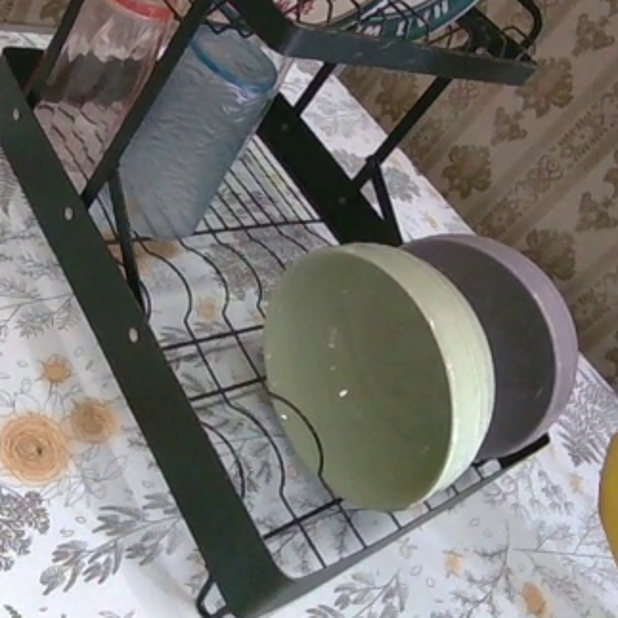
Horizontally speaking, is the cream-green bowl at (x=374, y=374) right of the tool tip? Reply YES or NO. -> YES
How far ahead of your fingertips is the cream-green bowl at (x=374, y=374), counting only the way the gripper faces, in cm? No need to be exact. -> 31 cm in the pointing direction.
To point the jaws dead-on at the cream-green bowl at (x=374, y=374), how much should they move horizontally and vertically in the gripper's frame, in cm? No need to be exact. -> It's 10 cm right and 23 cm down.
